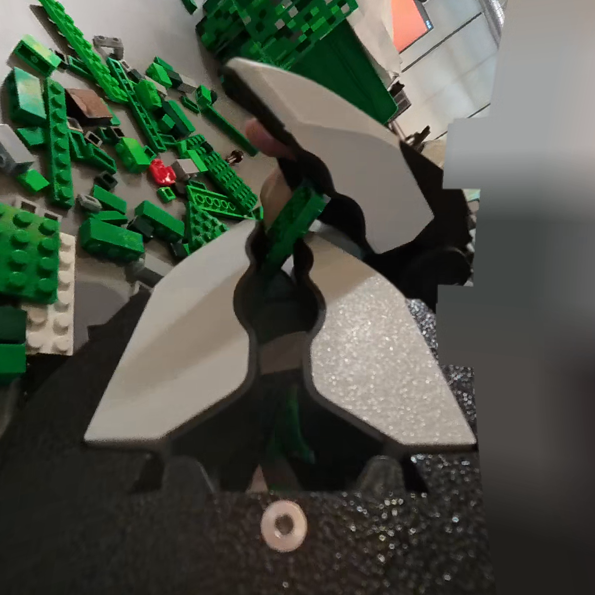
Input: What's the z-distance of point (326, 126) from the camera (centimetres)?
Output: 9.6
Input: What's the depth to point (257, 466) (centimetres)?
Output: 16.8
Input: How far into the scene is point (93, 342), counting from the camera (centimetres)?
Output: 8.1
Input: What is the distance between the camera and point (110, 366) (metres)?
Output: 0.076
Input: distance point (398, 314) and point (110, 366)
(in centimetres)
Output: 6.3
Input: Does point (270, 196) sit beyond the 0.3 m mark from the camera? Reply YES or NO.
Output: NO
